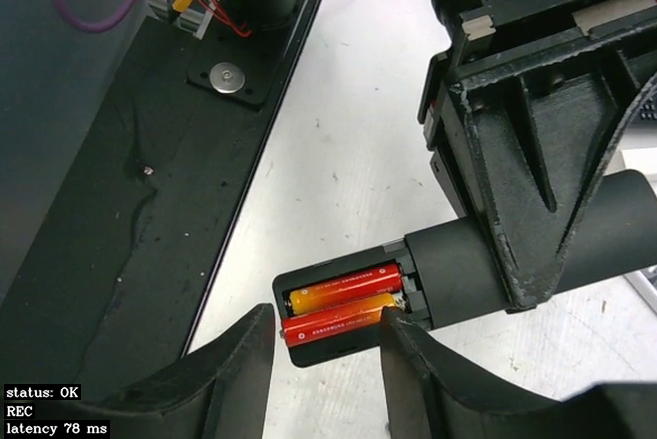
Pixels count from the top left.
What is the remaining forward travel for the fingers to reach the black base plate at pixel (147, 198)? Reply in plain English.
Something like 185 mm.

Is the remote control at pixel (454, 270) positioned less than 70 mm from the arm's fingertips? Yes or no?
Yes

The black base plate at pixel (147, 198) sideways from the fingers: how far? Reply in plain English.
Probably 147 mm left.

